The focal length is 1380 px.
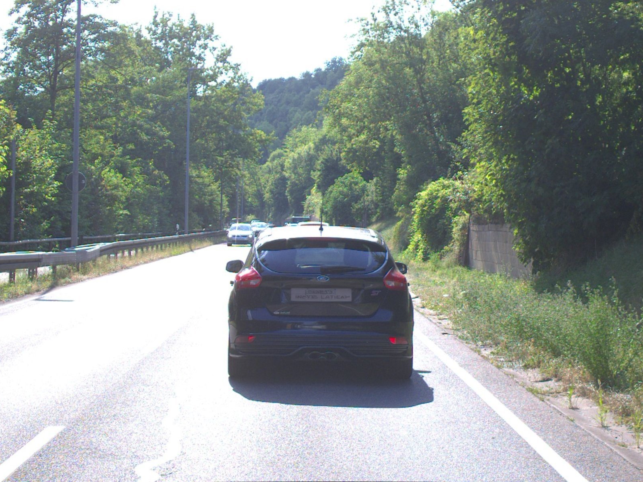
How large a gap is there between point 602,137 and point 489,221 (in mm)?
13108

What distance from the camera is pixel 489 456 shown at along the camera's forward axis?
9.03 meters

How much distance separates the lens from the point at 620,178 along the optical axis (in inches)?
923

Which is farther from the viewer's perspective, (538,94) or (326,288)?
(538,94)

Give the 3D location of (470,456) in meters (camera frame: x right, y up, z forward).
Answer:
(0.97, -1.39, 8.93)

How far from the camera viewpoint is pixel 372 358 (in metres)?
12.3

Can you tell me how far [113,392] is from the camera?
12.2m

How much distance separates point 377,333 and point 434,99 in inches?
1995

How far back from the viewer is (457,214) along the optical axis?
43859 millimetres

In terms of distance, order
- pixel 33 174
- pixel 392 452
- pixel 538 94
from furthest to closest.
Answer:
pixel 33 174
pixel 538 94
pixel 392 452

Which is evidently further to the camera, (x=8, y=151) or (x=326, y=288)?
(x=8, y=151)

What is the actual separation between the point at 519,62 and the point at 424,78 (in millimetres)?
41400

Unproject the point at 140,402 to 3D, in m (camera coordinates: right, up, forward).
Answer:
(-1.50, -1.33, 11.41)

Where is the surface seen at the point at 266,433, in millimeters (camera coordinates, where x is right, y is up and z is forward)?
(-397, -1372, 9900)

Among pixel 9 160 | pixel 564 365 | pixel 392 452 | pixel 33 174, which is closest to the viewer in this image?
pixel 392 452

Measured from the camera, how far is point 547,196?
24.3m

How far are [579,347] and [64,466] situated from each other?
282 inches

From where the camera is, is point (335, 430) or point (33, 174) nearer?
point (335, 430)

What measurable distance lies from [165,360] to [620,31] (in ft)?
35.3

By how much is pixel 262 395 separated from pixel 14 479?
4055 millimetres

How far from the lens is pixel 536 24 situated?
2244 centimetres

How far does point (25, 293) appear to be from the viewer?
27.0 meters

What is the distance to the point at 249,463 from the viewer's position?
8689mm
